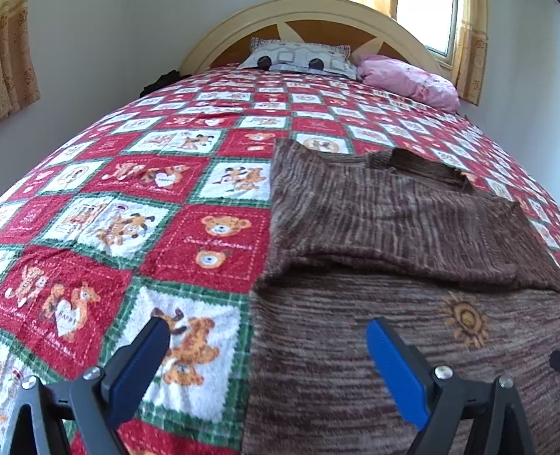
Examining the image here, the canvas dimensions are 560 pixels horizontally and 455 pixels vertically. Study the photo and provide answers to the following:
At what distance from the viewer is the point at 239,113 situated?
445 millimetres

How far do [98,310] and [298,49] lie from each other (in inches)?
55.12

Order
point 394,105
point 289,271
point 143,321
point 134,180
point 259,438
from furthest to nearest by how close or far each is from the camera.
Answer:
point 394,105
point 134,180
point 289,271
point 143,321
point 259,438

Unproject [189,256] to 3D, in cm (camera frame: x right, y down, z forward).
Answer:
(-6.7, 2.1, 17.8)

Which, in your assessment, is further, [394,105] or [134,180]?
[394,105]

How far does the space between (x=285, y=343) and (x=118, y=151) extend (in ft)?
1.15

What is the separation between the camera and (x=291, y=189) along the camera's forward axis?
22.4cm

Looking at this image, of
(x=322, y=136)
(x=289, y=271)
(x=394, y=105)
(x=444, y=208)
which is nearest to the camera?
(x=289, y=271)

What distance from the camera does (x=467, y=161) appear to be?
43.7 cm

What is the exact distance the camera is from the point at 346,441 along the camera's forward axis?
87mm

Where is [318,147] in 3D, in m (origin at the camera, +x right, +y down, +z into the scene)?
(0.053, -0.109, 0.330)

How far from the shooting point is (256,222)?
0.21 meters

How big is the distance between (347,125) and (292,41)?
4.135 feet

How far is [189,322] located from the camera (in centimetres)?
13.6

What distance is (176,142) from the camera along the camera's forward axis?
0.33m

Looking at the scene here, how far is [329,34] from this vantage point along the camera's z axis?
1.20 metres

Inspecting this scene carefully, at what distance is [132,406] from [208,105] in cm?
58.0

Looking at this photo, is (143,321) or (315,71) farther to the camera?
(315,71)

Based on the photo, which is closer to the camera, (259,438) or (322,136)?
(259,438)

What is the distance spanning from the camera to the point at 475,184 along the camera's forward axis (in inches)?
13.24

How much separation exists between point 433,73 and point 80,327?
1920 mm

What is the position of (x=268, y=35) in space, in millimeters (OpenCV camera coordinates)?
(-52, -1190, 1234)

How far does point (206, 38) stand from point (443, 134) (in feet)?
4.90
